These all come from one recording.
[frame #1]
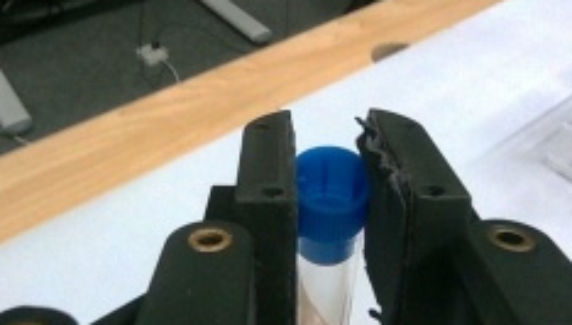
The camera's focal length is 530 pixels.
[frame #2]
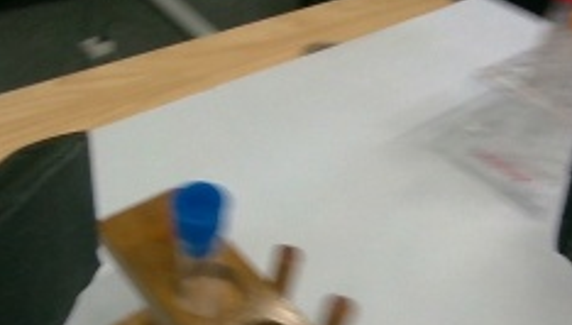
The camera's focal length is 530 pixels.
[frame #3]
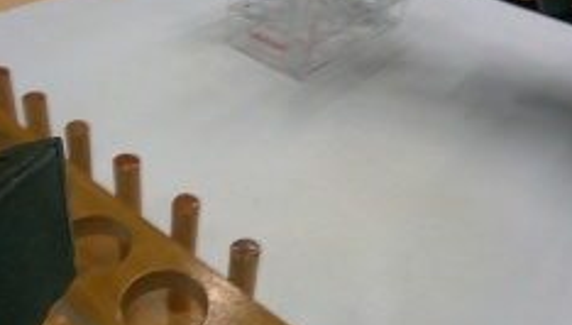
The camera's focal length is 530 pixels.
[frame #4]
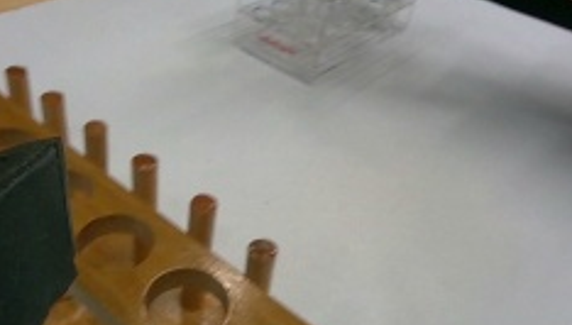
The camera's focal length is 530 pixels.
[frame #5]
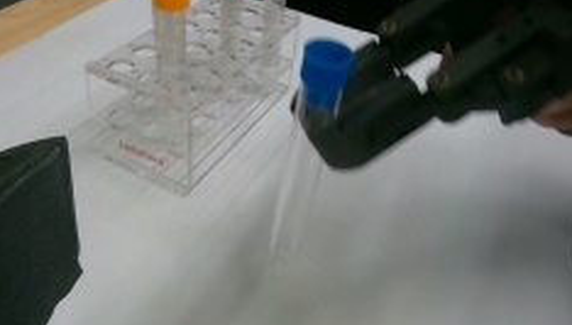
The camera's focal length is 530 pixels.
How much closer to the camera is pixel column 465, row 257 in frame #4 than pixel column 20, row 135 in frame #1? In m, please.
1.01 meters
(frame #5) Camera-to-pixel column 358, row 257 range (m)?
0.33 meters
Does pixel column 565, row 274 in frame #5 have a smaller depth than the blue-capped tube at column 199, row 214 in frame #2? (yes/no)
no
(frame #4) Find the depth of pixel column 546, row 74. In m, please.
0.47 meters
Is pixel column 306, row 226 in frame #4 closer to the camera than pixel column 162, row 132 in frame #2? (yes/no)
yes
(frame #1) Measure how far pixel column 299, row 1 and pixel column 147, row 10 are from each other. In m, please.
0.52 meters
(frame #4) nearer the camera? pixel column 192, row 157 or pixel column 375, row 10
pixel column 192, row 157
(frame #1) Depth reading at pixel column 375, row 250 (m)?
0.09 meters
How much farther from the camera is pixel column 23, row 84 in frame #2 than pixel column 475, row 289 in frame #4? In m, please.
1.10 meters
